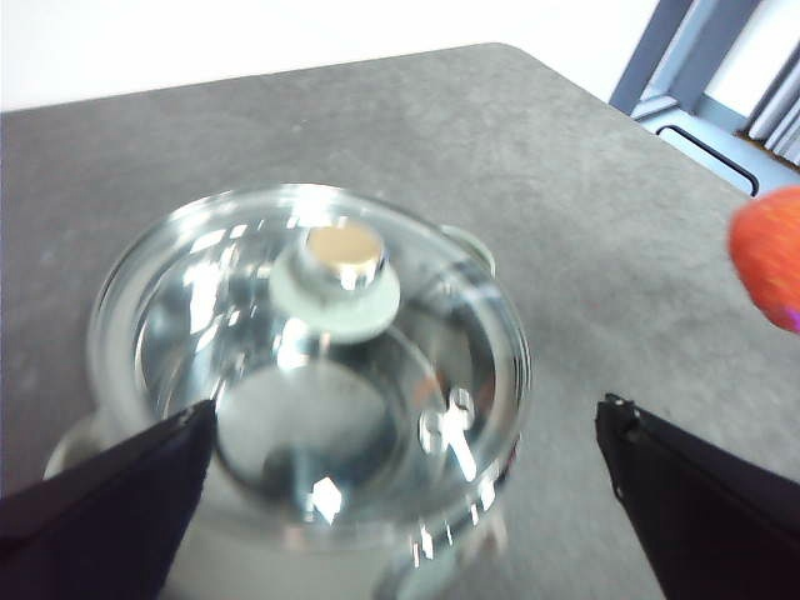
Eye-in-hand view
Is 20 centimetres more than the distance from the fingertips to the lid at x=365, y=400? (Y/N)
N
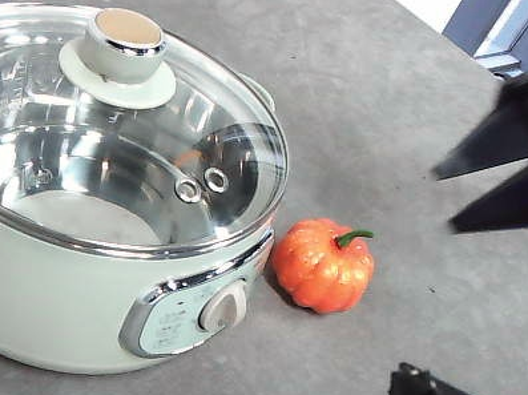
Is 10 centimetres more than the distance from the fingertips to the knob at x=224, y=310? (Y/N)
N
